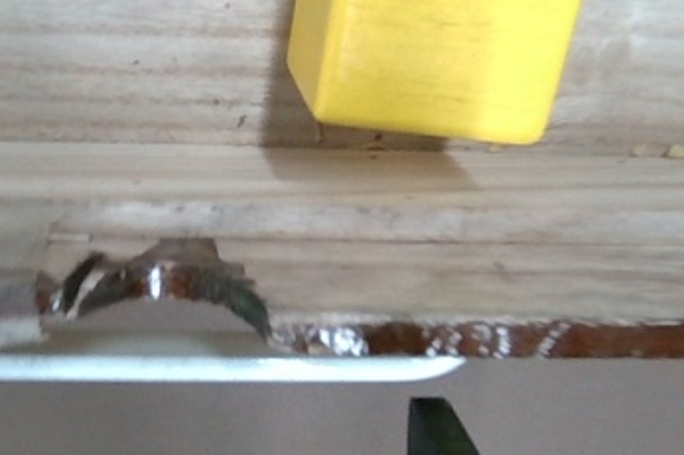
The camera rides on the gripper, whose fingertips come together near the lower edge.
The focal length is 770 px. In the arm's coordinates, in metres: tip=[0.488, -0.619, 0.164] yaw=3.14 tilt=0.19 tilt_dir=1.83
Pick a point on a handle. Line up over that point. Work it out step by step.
Handle: pixel (144, 355)
Going straight down, the gripper lands at: (185, 298)
Gap right in the picture ≈ -0.013 m
Gap up in the picture ≈ -0.022 m
Picture right, in the arm's axes = (cos(yaw), sin(yaw)) = (cos(3.14), sin(3.14)) = (-1.000, 0.002)
Picture up, in the arm's axes = (-sin(yaw), cos(yaw)) = (-0.002, -1.000)
Move = gap right * picture right + gap up * picture up = -0.013 * (-1.000, 0.002) + (-0.022) * (-0.002, -1.000) = (0.013, 0.022) m
Target = tip + move = (0.488, -0.619) + (0.013, 0.022) = (0.501, -0.597) m
Distance to move = sqrt(0.013^2 + 0.022^2) = 0.026 m
Lined up before the move (within 0.02 m)? 0.026 >= 0.02, so no
